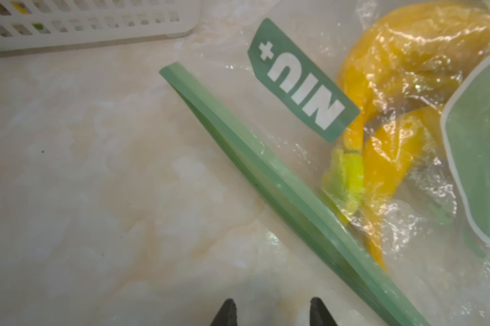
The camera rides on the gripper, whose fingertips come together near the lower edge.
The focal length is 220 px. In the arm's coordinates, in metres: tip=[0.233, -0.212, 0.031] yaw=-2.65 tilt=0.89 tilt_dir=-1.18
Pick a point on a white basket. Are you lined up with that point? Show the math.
White basket: pixel (32, 22)
Where the gripper would land, going straight down: (268, 307)
Offset right in the image ≈ -0.157 m
Offset up in the image ≈ 0.156 m
Image right, in the arm's axes = (cos(yaw), sin(yaw)) = (cos(-2.65), sin(-2.65)) = (-0.882, -0.472)
Image up, in the arm's axes = (-sin(yaw), cos(yaw)) = (0.472, -0.882)
Move = offset right · image right + offset up · image up = -0.157 · (-0.882, -0.472) + 0.156 · (0.472, -0.882) = (0.212, -0.063) m
Goal = tip + move = (0.233, -0.212) + (0.212, -0.063) = (0.445, -0.275) m
Distance to move = √(0.212² + (-0.063)²) = 0.221 m
Lined up (within 0.02 m)? 0.221 ≥ 0.02, so no
